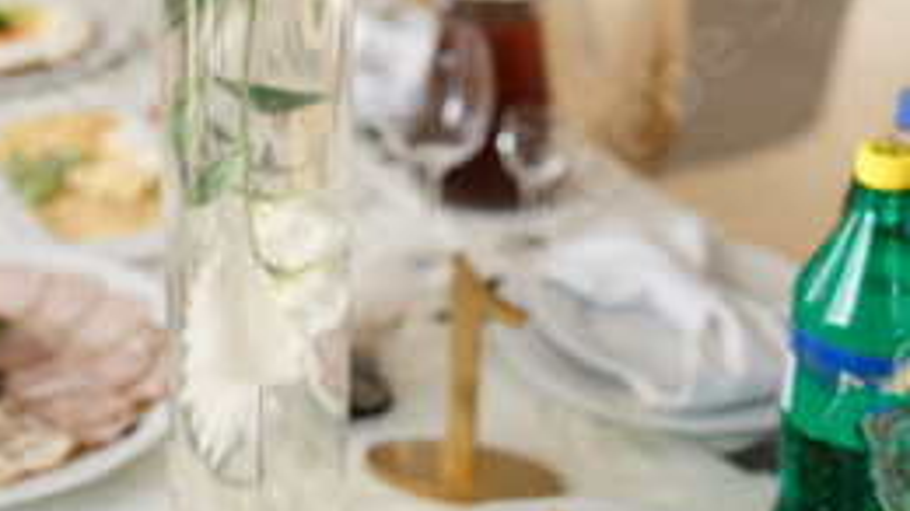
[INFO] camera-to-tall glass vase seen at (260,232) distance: 1.5 metres
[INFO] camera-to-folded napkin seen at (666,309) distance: 1.8 metres
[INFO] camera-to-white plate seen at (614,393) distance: 1.7 metres
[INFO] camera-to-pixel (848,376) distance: 1.5 metres
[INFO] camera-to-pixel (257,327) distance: 1.5 metres
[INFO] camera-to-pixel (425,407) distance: 1.8 metres
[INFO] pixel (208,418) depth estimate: 1.5 metres
